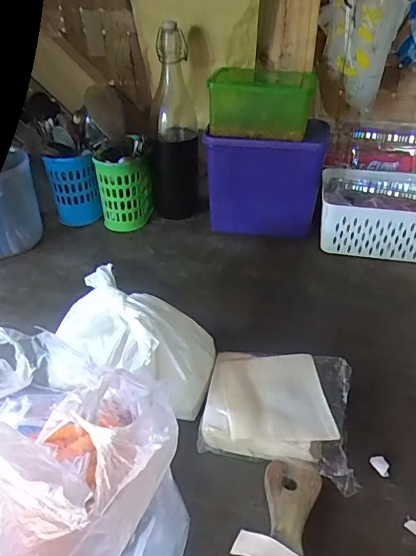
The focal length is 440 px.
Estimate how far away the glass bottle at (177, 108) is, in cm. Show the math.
Opposite edges: (174, 22), (173, 219)
Physical span ≈ 34.0 cm
Span in pixels = √((174 - 173)² + (219 - 22)²) = 197 px
Distance = focal length · physical span / span in pixels = 440 · 34.0 / 197 = 75.9 cm
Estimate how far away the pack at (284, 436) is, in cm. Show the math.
Opposite edges: (198, 425), (345, 425)
Physical span ≈ 14.6 cm
Span in pixels = 345 - 198 = 147 px
Distance = focal length · physical span / span in pixels = 440 · 14.6 / 147 = 43.7 cm
